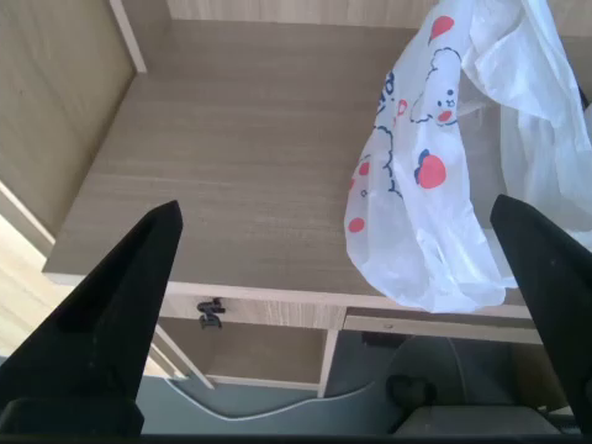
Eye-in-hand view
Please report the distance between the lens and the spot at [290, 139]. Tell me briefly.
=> The spot at [290, 139] sits about 0.532 metres away.
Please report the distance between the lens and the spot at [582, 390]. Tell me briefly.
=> The spot at [582, 390] sits about 0.088 metres away.
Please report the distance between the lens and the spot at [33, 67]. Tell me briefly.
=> The spot at [33, 67] sits about 0.426 metres away.
